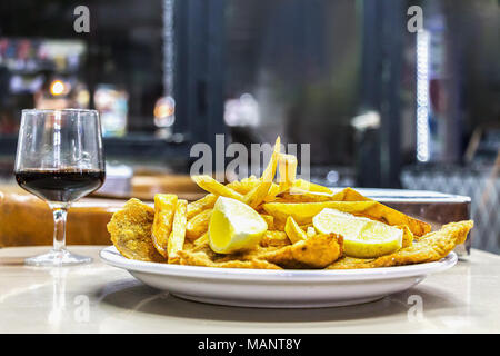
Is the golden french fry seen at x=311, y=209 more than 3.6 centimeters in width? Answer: No
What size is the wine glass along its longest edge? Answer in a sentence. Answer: In the real world, the longest dimension of the wine glass is about 14.6 centimeters.
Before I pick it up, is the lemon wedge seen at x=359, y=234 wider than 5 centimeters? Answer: No
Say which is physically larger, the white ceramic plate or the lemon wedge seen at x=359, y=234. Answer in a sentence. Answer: Judging true size, the larger of the lemon wedge seen at x=359, y=234 and the white ceramic plate is the white ceramic plate.
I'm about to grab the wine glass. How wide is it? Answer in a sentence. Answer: The estimated width of the wine glass is 8.4 centimeters.
